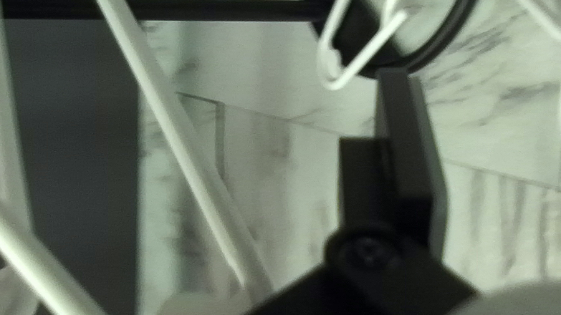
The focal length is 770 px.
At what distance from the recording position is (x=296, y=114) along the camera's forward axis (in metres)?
0.494

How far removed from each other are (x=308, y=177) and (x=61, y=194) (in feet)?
1.289

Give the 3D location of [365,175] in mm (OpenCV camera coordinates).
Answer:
(14, 3, 129)

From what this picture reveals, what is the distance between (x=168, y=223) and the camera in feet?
2.294

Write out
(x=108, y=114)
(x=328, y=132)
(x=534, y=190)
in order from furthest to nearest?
(x=108, y=114)
(x=328, y=132)
(x=534, y=190)

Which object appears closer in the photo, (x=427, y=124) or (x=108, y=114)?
(x=427, y=124)

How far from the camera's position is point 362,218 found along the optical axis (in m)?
0.119

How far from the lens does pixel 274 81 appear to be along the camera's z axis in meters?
0.516

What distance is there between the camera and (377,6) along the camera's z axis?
406 millimetres

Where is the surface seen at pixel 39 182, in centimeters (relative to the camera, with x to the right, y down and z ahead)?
(-23.7, 2.4, 79.0)

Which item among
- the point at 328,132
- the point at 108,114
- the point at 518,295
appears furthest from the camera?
the point at 108,114

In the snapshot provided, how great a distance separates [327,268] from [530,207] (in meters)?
0.241

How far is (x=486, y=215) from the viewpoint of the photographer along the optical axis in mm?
353

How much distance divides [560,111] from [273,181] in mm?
250

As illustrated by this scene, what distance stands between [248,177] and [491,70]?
0.824 ft

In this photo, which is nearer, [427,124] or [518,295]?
[518,295]

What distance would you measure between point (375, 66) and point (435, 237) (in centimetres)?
30.1

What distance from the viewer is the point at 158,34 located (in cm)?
68.9

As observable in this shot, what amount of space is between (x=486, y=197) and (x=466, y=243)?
0.089 ft

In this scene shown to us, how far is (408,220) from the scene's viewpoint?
11.3cm

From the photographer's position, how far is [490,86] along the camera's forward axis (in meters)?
0.343

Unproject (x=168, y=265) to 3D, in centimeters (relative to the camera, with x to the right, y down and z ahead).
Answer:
(-9.8, 9.5, 70.7)
